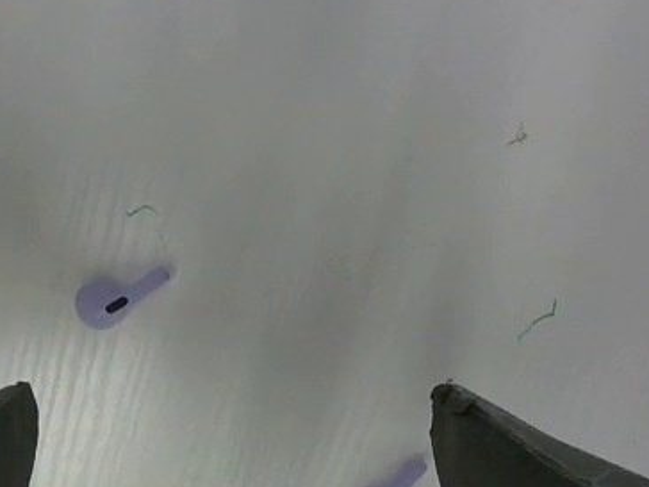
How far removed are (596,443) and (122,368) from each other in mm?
160

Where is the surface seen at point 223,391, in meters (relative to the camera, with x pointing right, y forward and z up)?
(-0.034, 0.231, -0.050)

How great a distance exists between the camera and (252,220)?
0.232m

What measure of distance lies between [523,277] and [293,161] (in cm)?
8.3

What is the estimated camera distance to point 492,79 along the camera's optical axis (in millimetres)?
233

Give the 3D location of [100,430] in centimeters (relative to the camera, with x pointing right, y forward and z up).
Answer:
(-7.8, 23.1, -6.5)

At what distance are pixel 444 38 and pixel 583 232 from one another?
2.98 inches

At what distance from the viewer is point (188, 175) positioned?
232 mm

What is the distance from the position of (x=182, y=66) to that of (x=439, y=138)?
8.6 cm

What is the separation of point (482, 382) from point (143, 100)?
145 millimetres

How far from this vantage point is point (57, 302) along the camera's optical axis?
0.231 meters

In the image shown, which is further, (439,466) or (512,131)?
(512,131)

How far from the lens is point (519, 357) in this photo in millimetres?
233

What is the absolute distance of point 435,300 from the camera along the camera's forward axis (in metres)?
0.232

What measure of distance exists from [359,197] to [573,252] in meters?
0.070

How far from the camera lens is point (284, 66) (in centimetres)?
23.2

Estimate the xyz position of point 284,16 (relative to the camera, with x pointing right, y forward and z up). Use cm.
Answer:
(-1.4, 23.2, 7.2)

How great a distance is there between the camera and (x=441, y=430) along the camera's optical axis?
143 mm

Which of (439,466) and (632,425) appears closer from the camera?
(439,466)

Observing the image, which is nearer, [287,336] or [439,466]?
[439,466]

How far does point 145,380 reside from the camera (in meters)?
0.231
